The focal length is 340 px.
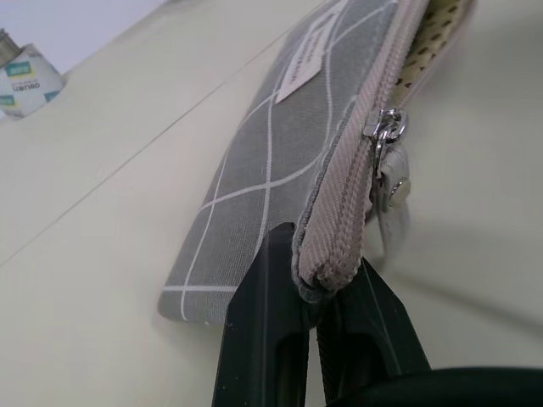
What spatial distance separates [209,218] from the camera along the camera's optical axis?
15.6cm

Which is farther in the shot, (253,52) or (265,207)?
(253,52)

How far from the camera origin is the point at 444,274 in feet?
0.356

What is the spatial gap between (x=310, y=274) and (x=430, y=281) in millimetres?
65

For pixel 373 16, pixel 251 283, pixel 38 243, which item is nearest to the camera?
pixel 251 283

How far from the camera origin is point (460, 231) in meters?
0.115

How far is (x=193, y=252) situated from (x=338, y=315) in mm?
102

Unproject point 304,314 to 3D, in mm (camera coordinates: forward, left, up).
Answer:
(61, -6, -20)

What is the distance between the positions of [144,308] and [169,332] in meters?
0.021

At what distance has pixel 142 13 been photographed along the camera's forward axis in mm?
539

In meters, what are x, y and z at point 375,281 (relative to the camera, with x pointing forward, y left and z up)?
(0.065, -0.020, -0.015)

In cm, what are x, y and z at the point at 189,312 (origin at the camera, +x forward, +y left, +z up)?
(13.0, 3.2, -4.2)

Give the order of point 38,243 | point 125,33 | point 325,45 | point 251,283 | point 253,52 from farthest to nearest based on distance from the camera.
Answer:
point 125,33 → point 253,52 → point 38,243 → point 325,45 → point 251,283

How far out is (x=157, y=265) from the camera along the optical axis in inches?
6.48

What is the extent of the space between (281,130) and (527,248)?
0.096m

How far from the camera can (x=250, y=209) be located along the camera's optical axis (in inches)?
5.18

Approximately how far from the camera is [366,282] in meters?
0.065

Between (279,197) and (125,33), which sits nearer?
(279,197)

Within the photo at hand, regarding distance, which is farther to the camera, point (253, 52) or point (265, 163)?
point (253, 52)

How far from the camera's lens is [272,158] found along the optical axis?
0.136m

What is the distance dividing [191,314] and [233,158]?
76 mm

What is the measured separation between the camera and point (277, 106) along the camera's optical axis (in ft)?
0.499

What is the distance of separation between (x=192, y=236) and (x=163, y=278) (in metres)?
0.024
